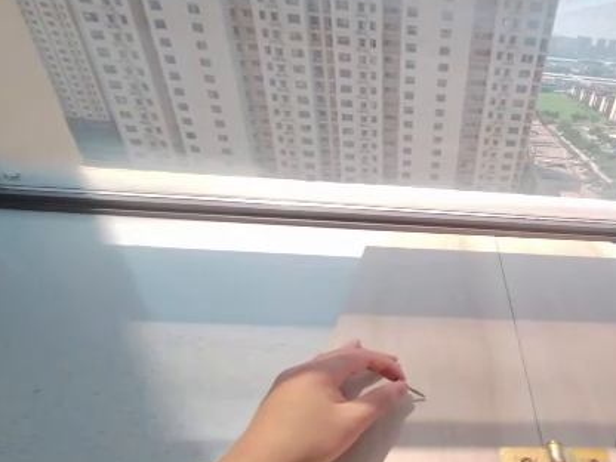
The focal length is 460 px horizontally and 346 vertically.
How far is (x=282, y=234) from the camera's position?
0.673 m

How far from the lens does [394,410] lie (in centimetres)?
31.9

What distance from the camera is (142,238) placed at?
2.250 feet

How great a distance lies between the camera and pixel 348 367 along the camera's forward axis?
0.318m

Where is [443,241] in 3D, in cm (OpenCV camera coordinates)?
(16.8, 1.8, 58.6)

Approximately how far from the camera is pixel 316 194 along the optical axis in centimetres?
82.4

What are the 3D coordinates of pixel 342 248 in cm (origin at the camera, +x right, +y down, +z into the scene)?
(4.2, 2.8, 60.0)

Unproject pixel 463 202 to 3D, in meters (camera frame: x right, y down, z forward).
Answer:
(0.263, -0.068, 0.791)

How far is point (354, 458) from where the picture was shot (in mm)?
301

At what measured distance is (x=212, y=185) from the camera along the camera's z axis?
862mm

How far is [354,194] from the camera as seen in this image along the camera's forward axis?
2.732 ft

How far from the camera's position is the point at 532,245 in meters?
0.554
